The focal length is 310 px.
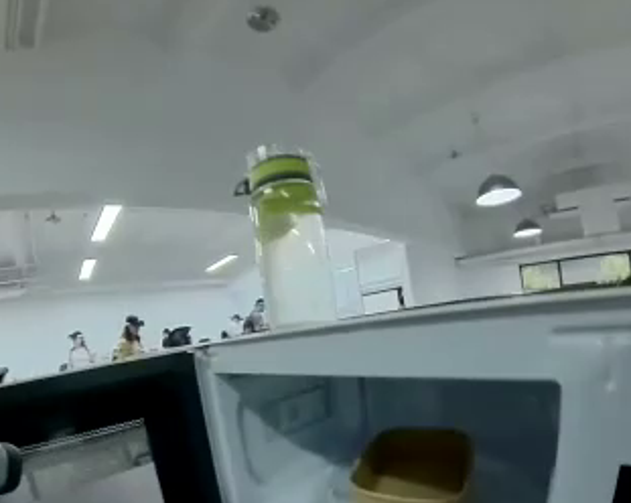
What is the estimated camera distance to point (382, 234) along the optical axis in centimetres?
431.3

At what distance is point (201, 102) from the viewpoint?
8.547 ft

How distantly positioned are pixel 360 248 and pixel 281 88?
3.017m

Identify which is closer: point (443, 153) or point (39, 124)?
point (39, 124)

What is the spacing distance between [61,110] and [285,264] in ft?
8.265

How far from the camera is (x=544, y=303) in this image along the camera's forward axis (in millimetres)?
104

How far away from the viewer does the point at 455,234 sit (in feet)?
19.653

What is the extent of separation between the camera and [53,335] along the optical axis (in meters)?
4.200

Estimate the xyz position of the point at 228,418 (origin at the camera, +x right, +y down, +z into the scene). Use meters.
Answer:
(-0.087, 0.167, 0.271)

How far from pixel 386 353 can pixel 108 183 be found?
236.5 cm

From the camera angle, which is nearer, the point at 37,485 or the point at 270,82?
the point at 37,485

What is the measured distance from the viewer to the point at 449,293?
5.942m

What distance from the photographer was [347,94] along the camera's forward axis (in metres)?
3.428

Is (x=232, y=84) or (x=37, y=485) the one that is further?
(x=232, y=84)

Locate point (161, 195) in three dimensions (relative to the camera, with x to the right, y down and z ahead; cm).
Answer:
(-112.5, -47.6, 221.9)

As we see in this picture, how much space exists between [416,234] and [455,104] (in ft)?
6.265

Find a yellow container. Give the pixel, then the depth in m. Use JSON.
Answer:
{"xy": [414, 485], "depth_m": 0.265}

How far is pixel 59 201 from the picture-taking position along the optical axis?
68.26 inches
